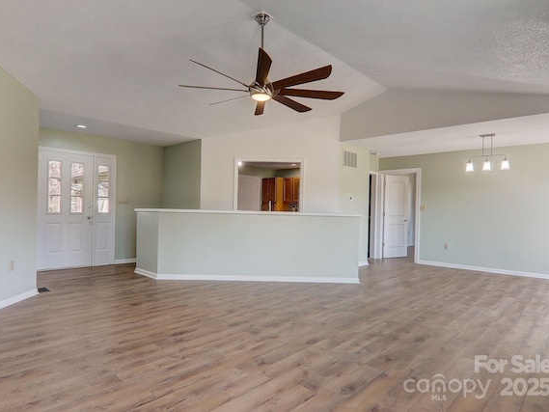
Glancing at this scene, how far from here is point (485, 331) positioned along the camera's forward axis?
323 cm

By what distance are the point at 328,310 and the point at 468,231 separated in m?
4.36

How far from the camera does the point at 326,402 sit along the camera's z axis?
77.7 inches

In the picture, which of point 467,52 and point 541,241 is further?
point 541,241

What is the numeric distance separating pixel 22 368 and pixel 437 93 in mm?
5530

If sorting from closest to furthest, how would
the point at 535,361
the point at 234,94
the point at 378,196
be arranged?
the point at 535,361 → the point at 234,94 → the point at 378,196

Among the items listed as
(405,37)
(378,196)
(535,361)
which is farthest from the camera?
(378,196)

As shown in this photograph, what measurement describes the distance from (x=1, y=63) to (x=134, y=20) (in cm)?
164

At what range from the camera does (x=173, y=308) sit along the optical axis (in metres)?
3.65

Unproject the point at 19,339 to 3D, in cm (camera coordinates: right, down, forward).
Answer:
(-212, 111, 272)

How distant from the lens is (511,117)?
169 inches

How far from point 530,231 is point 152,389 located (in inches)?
259

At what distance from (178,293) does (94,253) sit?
111 inches

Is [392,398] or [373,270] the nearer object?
[392,398]

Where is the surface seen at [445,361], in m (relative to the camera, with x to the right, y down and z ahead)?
(1.29, 1.17, 2.57)

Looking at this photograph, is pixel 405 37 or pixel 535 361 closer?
pixel 535 361

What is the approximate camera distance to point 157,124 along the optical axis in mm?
5313

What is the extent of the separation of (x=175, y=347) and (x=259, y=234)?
265 cm

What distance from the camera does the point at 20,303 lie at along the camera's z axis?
3.67 m

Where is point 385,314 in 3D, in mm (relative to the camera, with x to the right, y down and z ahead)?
(1199, 1171, 3668)

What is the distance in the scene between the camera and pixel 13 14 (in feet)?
8.72

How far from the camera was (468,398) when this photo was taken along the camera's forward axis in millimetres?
2091

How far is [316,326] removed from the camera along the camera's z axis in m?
3.22
